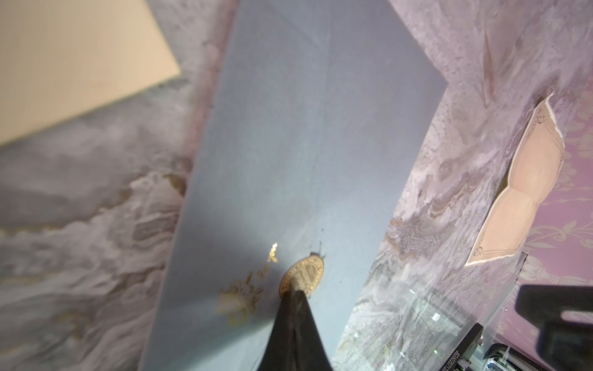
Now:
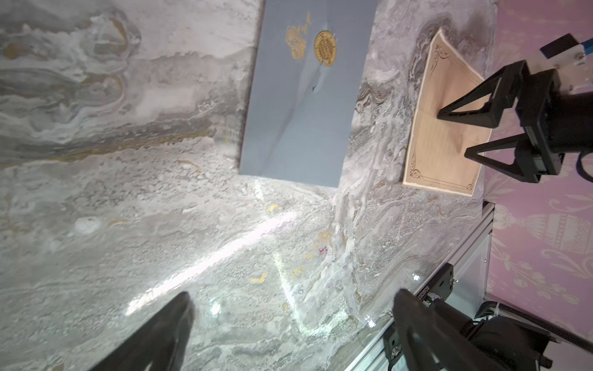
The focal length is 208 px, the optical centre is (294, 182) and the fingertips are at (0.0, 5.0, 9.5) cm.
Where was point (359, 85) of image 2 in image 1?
[459, 178]
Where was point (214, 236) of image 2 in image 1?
out of view
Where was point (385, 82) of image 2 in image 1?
[483, 166]
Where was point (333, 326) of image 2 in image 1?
out of view
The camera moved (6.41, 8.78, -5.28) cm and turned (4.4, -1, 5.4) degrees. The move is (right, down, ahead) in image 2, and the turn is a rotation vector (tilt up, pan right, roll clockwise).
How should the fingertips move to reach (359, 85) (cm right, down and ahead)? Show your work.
Same point in image 1: (459, 178)
Lens distortion: small
Corrected for the turn = (459, 178) rotated by (-4.4, 1, -5.4) degrees = (464, 178)
Shift in x = 464 - 359 = 105 px
Pixels from centre = 464 - 294 = 170 px
Depth = (focal length × move right - pixels from centre × move ahead) / shift = (208 × 6.41 - 170 × (-5.28)) / 105 = (1333.28 - (-897.6)) / 105 = 2230.88 / 105 = 21.2 cm
Right of the camera ≈ 6.7 cm
Down from the camera ≈ -9.2 cm
Offset = (right, down, depth) - fingertips = (6.7, -9.2, 21.2) - (0.0, 5.0, 9.5) = (6.7, -14.2, 11.7) cm
Would the fingertips close on that exact spot? no
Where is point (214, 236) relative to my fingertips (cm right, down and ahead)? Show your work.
Same point in image 1: out of view, so can't triangulate
Depth by eye ≈ 16.1 cm
Right of the camera ≈ -6.2 cm
Down from the camera ≈ 3.9 cm
Offset = (right, down, depth) - fingertips = (-6.2, 3.9, 16.1) - (0.0, 5.0, 9.5) = (-6.2, -1.1, 6.6) cm
Would the fingertips close on that exact spot? no
